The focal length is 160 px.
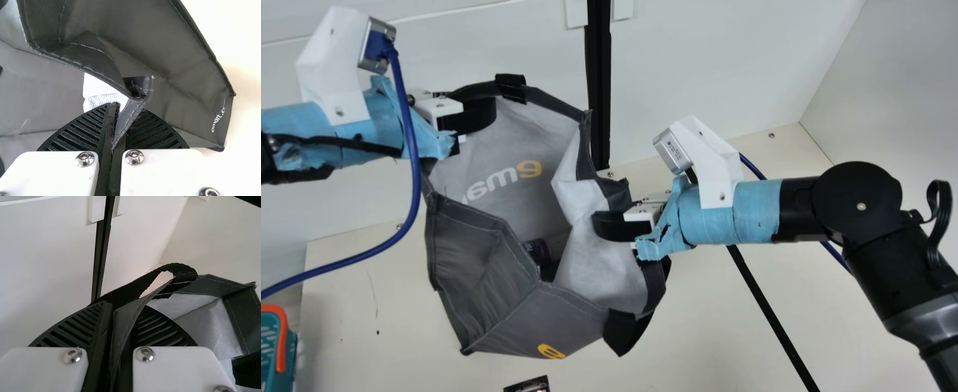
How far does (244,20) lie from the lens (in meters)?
0.331

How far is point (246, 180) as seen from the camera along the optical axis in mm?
299

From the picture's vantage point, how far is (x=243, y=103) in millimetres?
358

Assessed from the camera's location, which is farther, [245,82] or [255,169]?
[245,82]

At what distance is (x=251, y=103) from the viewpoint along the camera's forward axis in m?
0.350

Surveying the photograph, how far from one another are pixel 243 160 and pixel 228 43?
0.913 feet

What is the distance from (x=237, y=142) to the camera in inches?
13.02

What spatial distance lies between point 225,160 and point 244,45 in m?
0.275

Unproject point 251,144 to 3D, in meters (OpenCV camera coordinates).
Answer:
(0.242, 0.093, 0.319)

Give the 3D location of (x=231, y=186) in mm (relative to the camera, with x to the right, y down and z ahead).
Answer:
(195, 170, 305)

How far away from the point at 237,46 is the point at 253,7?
0.367ft

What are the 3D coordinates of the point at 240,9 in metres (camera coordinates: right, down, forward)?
(0.218, -0.176, 0.316)

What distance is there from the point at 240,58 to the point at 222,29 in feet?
0.299

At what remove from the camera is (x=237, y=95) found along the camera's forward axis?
37.1 cm

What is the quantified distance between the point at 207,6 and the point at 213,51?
0.458ft

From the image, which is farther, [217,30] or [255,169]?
[217,30]

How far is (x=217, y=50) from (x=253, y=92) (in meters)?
0.152

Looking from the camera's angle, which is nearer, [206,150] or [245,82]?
[206,150]

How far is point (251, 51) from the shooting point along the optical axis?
391 millimetres

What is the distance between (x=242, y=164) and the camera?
1.022 ft

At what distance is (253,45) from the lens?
1.218 ft
